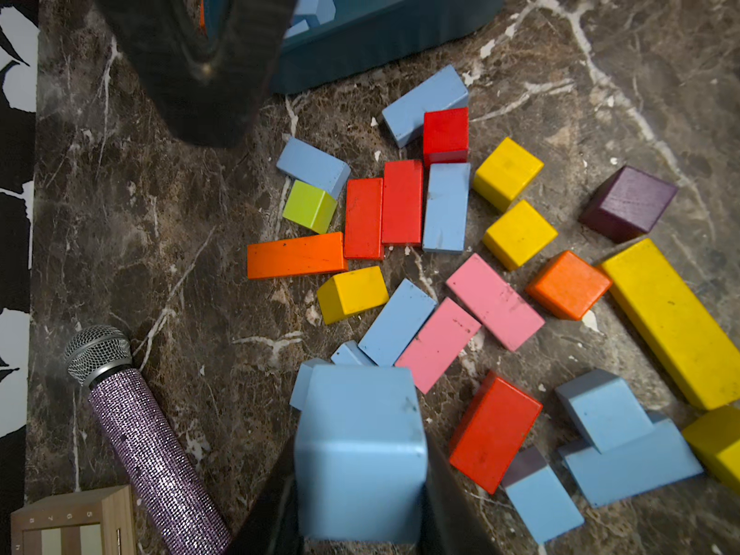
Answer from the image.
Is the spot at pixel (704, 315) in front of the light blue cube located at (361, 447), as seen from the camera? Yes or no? No.
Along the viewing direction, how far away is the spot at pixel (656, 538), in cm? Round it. I'd estimate 20 cm.
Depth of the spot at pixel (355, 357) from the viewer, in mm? Roughly 221 mm.
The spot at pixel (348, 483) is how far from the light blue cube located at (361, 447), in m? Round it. Estimated: 0.01 m.
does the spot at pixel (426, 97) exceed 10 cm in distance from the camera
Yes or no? Yes.
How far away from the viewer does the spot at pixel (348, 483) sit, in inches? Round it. 3 in or so.
